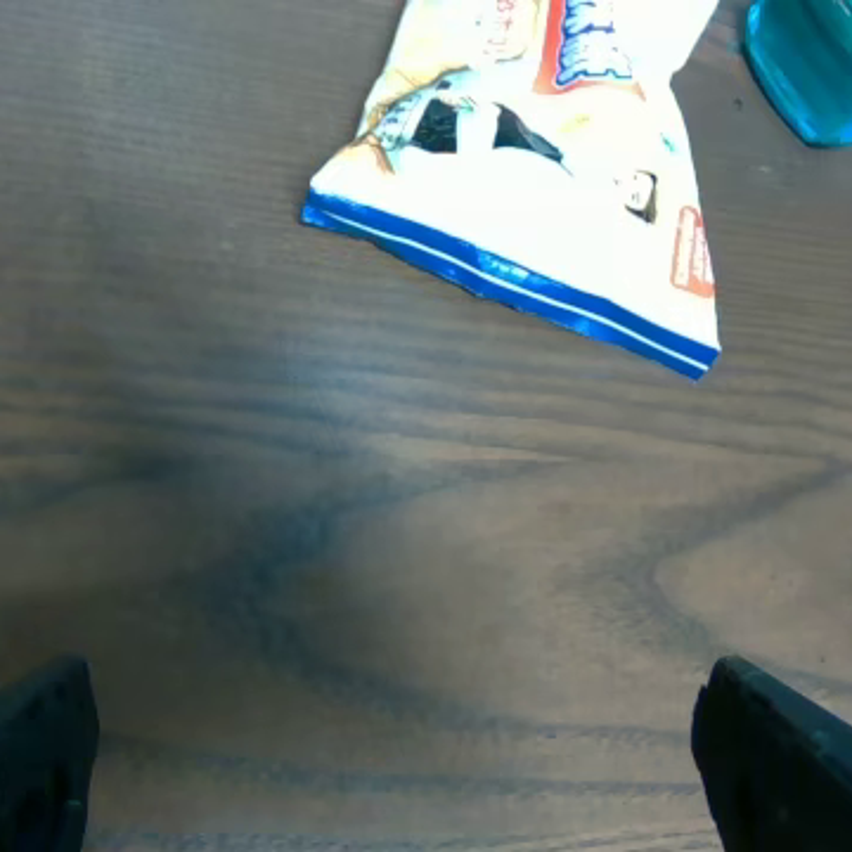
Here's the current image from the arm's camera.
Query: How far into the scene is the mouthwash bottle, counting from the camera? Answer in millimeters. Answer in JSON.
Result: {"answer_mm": 301}
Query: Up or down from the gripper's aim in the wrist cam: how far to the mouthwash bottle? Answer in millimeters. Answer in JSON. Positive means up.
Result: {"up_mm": 73}
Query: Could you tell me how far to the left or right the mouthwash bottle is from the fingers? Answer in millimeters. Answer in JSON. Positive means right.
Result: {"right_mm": 178}
